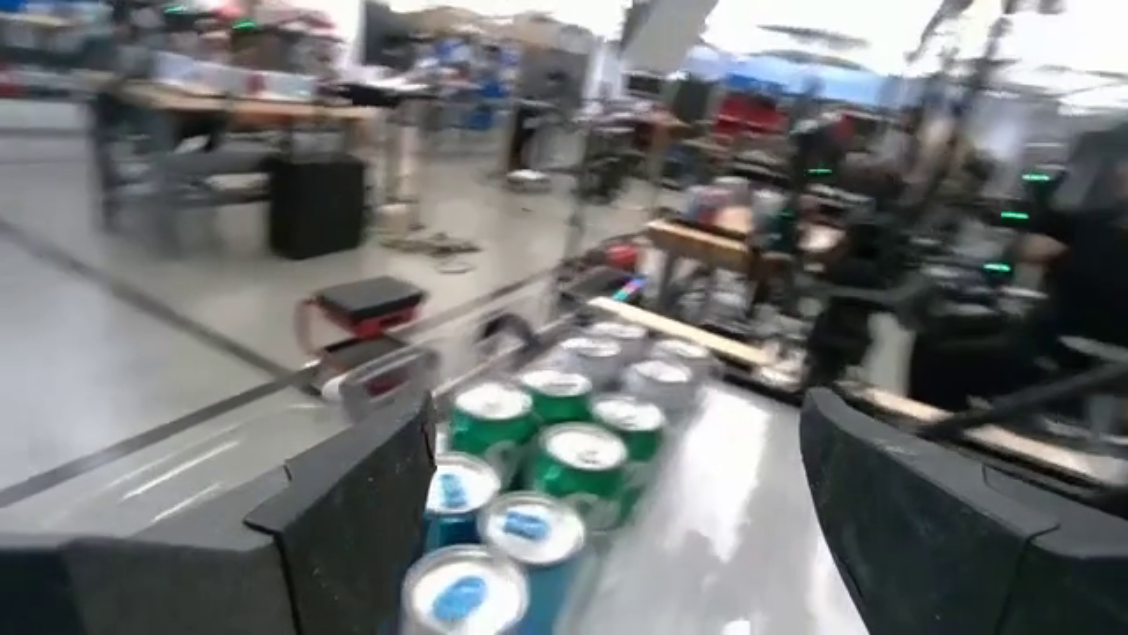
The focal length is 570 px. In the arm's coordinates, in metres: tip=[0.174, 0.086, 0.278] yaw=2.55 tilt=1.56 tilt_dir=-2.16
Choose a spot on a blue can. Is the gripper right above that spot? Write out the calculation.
Blue can: at (531, 528)
Spot straight below the gripper: below the image
Gap right in the image: about -0.006 m
Gap up in the image: about 0.143 m
Image right, in the arm's axes = (cos(yaw), sin(yaw)) = (cos(2.55), sin(2.55)) = (-0.830, 0.558)
Image up, in the arm's axes = (-sin(yaw), cos(yaw)) = (-0.558, -0.830)
Move = gap right * image right + gap up * image up = -0.006 * (-0.830, 0.558) + 0.143 * (-0.558, -0.830) = (-0.075, -0.122) m
Target = tip + move = (0.174, 0.086) + (-0.075, -0.122) = (0.099, -0.036) m
Distance to move = sqrt((-0.075)^2 + (-0.122)^2) = 0.143 m
Lined up (within 0.02 m)? 0.143 >= 0.02, so no
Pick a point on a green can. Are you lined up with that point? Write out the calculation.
Green can: at (582, 450)
Spot straight below the gripper: below the image
Gap right in the image: about 0.024 m
Gap up in the image: about 0.238 m
Image right, in the arm's axes = (cos(yaw), sin(yaw)) = (cos(2.55), sin(2.55)) = (-0.830, 0.558)
Image up, in the arm's axes = (-sin(yaw), cos(yaw)) = (-0.558, -0.830)
Move = gap right * image right + gap up * image up = 0.024 * (-0.830, 0.558) + 0.238 * (-0.558, -0.830) = (-0.153, -0.184) m
Target = tip + move = (0.174, 0.086) + (-0.153, -0.184) = (0.021, -0.098) m
Distance to move = sqrt((-0.153)^2 + (-0.184)^2) = 0.239 m
Lined up (within 0.02 m)? 0.239 >= 0.02, so no
